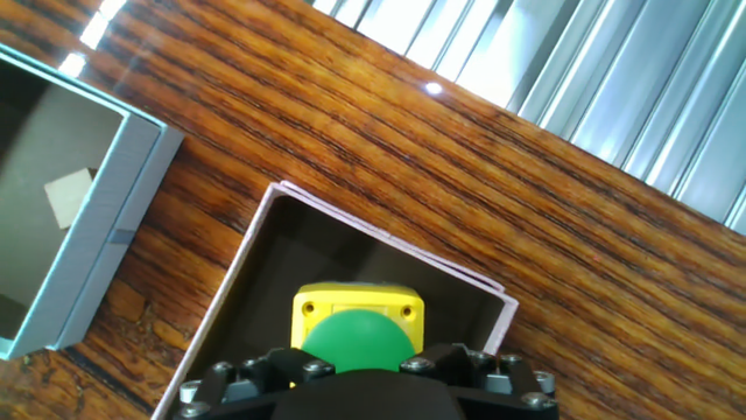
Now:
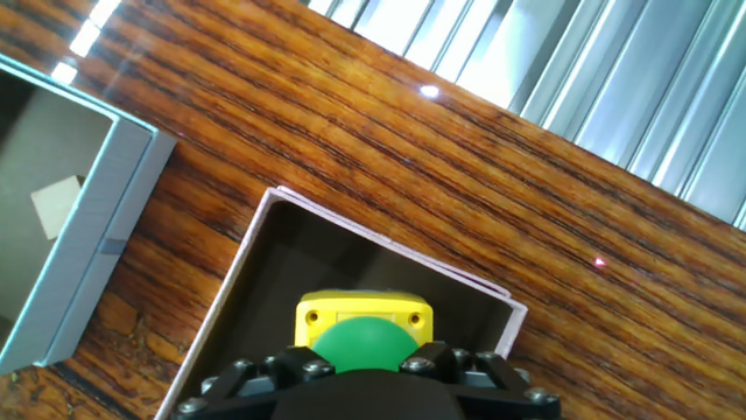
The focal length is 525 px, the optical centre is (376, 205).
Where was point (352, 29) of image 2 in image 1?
[355, 29]
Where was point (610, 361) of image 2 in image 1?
[601, 355]
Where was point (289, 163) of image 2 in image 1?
[293, 159]
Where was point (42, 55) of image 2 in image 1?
[55, 51]
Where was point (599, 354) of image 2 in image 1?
[590, 348]
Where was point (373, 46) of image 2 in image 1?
[375, 45]
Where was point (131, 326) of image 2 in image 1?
[138, 312]
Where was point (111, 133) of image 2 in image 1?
[121, 129]
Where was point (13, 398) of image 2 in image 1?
[25, 380]
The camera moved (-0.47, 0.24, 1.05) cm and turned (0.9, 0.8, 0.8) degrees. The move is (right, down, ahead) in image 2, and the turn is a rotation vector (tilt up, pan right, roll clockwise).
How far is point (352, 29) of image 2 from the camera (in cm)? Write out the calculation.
Same point in image 1: (355, 29)
Lens distortion: small
Corrected for the turn = (355, 29) rotated by (-0.9, -0.8, -0.8) degrees = (345, 38)
Disparity in y = 38 - 29 = 9 px, too small to triangulate
Depth ≈ 35.0 cm
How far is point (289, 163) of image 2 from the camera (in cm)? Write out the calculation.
Same point in image 1: (293, 159)
Lens distortion: small
Corrected for the turn = (293, 159) rotated by (-0.9, -0.8, -0.8) degrees = (285, 168)
Disparity in y = 168 - 163 = 5 px, too small to triangulate
Depth ≈ 34.2 cm
